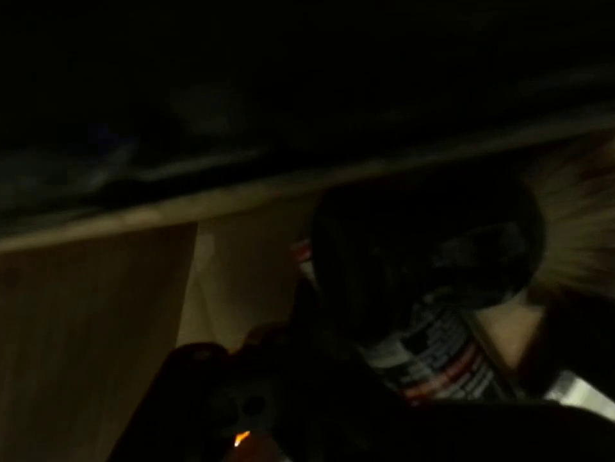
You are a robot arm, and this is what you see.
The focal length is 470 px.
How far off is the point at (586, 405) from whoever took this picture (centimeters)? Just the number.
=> 14
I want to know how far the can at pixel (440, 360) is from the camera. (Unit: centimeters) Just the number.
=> 13
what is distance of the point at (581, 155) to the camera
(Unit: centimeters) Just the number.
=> 11
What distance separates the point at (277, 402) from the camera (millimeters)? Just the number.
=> 119
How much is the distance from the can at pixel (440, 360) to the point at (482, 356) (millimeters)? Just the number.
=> 16
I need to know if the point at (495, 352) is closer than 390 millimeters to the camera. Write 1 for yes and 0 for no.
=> 1
